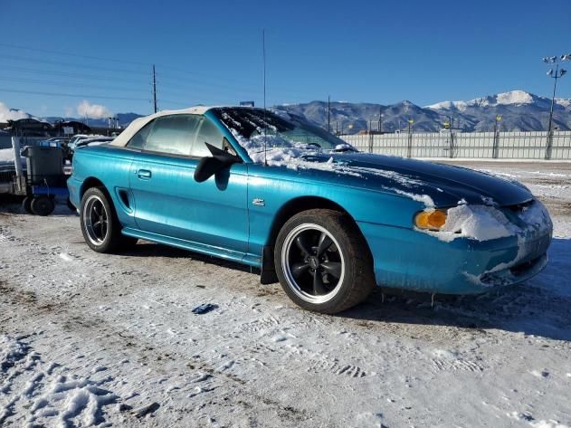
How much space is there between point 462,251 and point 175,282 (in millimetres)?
2102

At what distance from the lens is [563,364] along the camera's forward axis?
7.06ft

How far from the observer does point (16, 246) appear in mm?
4599

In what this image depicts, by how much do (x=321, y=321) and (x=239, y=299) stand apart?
659 mm

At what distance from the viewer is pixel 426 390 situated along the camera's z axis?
1.92 meters

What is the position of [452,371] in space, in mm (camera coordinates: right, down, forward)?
(785, 738, 2097)

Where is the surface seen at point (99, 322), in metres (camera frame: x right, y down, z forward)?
(-1.10, 0.64, 2.65)

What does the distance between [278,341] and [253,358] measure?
0.75 feet

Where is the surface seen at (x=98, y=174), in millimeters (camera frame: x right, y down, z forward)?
(-1770, -376, 4233)

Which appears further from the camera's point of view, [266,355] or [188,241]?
[188,241]

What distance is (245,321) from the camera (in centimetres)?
267

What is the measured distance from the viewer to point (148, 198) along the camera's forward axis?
376 cm

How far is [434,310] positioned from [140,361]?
180 centimetres

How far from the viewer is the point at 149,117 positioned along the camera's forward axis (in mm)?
4215

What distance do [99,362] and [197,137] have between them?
1.95 m

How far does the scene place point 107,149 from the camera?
429cm

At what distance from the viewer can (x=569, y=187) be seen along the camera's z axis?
989cm

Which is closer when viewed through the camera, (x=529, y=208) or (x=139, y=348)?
(x=139, y=348)

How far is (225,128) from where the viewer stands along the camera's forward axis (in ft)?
11.2

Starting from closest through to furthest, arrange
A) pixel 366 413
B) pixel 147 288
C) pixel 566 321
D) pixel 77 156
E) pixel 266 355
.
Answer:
pixel 366 413 < pixel 266 355 < pixel 566 321 < pixel 147 288 < pixel 77 156

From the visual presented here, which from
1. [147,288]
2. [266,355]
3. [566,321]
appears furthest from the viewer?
[147,288]

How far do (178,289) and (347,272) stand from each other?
4.36 feet

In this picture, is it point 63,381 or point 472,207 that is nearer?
point 63,381
